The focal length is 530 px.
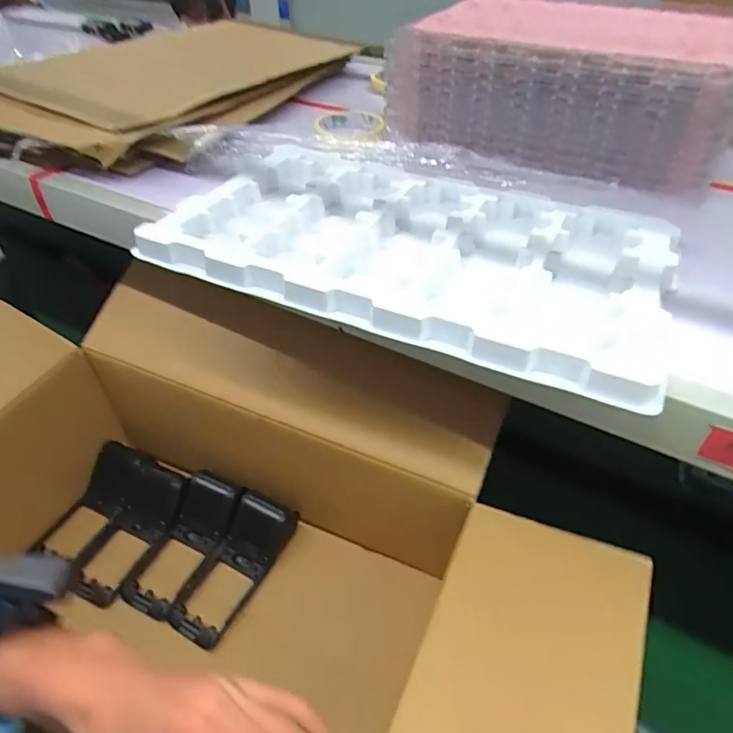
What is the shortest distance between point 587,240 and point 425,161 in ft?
0.693

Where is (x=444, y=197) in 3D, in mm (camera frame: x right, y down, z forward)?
(80, -174, 549)

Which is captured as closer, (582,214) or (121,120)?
(582,214)

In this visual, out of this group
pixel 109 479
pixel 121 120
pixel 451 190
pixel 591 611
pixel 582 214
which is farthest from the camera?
pixel 109 479

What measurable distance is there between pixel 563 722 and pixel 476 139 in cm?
58.1

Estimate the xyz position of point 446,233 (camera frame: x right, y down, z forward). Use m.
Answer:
(0.071, -0.118, 0.475)

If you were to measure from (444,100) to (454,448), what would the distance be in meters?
0.381

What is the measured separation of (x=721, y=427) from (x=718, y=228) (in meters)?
0.265

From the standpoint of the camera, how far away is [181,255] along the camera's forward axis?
46.6cm

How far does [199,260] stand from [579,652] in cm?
44.7

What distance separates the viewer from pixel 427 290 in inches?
16.87

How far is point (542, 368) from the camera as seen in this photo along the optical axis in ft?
1.181

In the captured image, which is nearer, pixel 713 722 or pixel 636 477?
pixel 713 722

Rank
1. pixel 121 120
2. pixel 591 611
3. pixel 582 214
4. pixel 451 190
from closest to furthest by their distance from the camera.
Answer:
pixel 591 611
pixel 582 214
pixel 451 190
pixel 121 120

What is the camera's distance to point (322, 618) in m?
0.716

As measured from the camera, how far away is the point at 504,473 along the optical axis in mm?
897

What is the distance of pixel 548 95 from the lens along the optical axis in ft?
1.808

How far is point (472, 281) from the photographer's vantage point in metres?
0.435

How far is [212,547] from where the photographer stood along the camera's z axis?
2.313 feet

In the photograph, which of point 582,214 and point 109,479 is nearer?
point 582,214

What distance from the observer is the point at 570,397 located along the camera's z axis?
0.357m

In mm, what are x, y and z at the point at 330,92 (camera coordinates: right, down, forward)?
(-56, -425, 830)

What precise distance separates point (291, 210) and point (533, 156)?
290mm
